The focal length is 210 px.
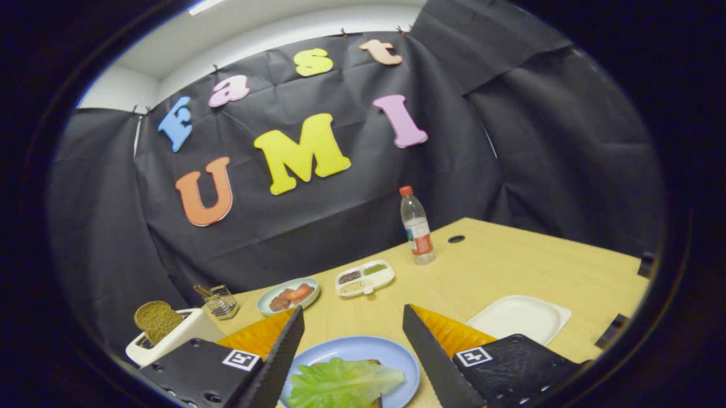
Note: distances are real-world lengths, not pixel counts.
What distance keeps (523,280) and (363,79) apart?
1.068 meters

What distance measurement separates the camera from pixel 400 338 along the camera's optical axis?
26.5 cm

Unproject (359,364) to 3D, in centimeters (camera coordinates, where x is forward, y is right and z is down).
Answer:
(20.0, -0.3, 25.2)

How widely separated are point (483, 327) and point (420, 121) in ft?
3.054

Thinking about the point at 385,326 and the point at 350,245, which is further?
the point at 350,245

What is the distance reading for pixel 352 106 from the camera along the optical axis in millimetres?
841

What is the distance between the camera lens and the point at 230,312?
1.470 feet

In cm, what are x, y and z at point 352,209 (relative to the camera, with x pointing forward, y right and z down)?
(83.0, -4.4, 2.6)

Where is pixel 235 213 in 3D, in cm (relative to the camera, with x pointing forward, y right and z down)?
(75.4, -53.1, 3.6)

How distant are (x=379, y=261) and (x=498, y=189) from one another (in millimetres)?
761

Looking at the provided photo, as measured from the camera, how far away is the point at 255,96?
764 millimetres

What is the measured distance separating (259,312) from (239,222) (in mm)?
449

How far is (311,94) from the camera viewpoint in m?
0.809

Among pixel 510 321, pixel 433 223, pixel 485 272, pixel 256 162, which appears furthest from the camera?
pixel 433 223

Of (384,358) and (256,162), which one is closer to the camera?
(384,358)

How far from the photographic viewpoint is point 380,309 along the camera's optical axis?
1.237 ft

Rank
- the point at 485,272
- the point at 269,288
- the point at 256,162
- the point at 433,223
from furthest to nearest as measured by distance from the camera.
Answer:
the point at 433,223
the point at 256,162
the point at 269,288
the point at 485,272

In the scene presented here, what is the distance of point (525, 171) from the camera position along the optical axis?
714 mm

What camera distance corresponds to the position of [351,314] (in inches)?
15.17

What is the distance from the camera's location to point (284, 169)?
2.624 ft

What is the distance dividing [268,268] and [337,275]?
34.2 centimetres

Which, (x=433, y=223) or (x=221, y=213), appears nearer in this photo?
(x=221, y=213)

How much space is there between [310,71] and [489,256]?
113.2 cm
